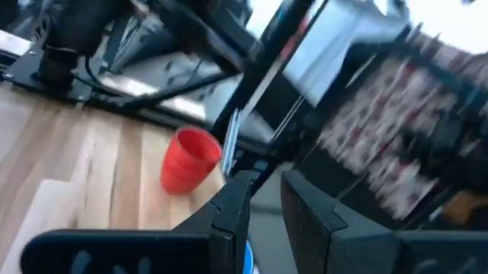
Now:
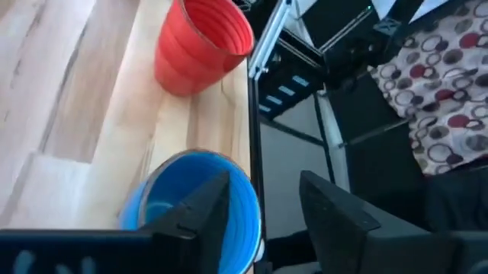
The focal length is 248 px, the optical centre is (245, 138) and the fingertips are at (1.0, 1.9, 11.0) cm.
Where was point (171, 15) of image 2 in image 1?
[171, 149]
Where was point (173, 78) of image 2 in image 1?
[177, 185]
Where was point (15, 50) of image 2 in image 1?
[82, 191]
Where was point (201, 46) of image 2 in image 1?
[191, 161]
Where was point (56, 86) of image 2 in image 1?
[107, 207]
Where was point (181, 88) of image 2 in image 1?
[182, 189]
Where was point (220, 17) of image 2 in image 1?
[199, 142]
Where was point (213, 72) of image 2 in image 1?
[200, 175]
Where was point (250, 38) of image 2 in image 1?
[219, 150]
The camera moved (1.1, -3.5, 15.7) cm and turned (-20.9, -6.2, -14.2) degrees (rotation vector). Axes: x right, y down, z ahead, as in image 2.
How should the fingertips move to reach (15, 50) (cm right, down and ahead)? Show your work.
Match in image 1: (82, 191)
Lens distortion: small
With the camera's turn undone = (82, 191) rotated by (20.9, 6.2, 14.2) degrees = (119, 63)
Shift in x = 119 - 15 = 104 px
Pixels from centre = 119 - 245 = -126 px
Depth = (focal length * move right - pixels from centre * move ahead) / shift = (248 * 1.1 - (-126) * 15.7) / 104 = (272.8 - (-1978.2)) / 104 = 2251 / 104 = 21.6 cm
Right of the camera ≈ -20.3 cm
Down from the camera ≈ -7.8 cm
From the fingertips = (right, down, depth) - fingertips = (-20.3, -7.8, 21.6) - (1.0, 1.9, 11.0) = (-21.3, -9.7, 10.6) cm
Would the fingertips close on that exact spot? no
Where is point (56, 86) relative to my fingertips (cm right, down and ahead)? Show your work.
Match in image 1: (107, 207)
Lens distortion: small
With the camera's turn undone = (107, 207) rotated by (20.9, 6.2, 14.2) degrees = (140, 84)
Shift in x = 140 - 56 = 84 px
Pixels from centre = 140 - 245 = -105 px
Depth = (focal length * move right - pixels from centre * move ahead) / shift = (248 * 1.1 - (-105) * 15.7) / 84 = (272.8 - (-1648.5)) / 84 = 1921.3 / 84 = 22.9 cm
Right of the camera ≈ -17.7 cm
Down from the camera ≈ -4.9 cm
From the fingertips = (right, down, depth) - fingertips = (-17.7, -4.9, 22.9) - (1.0, 1.9, 11.0) = (-18.7, -6.8, 11.9) cm
Would the fingertips close on that exact spot? no
